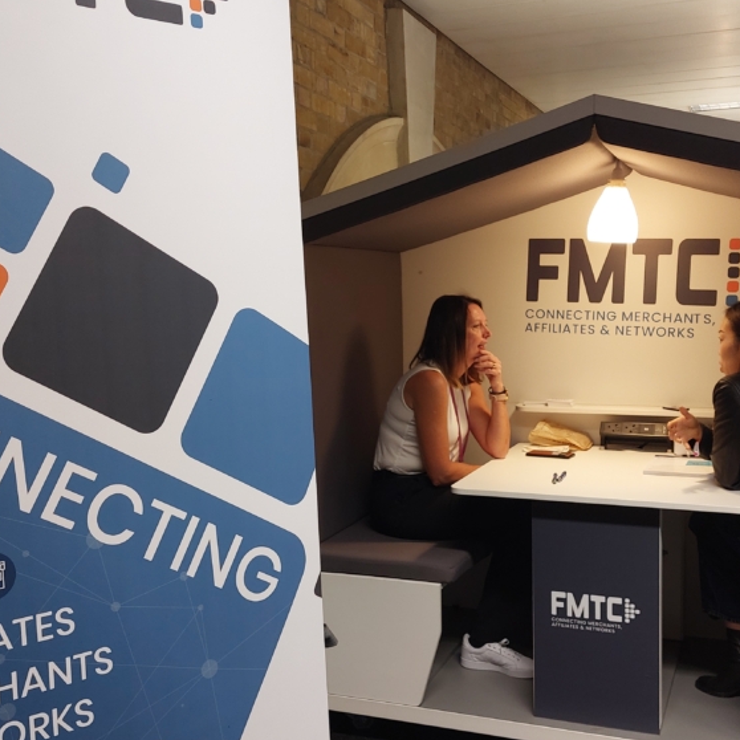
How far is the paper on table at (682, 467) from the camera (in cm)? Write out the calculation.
Endpoints: (645, 467), (713, 473)
Actual size ≈ 22.7 cm
Size in the image = √((713 − 645)² + (473 − 467)²) = 68 px
Focal length ≈ 1010 px
Distance = focal length × actual size / size in the image = 1010 × 22.7 / 68 = 337.2 cm
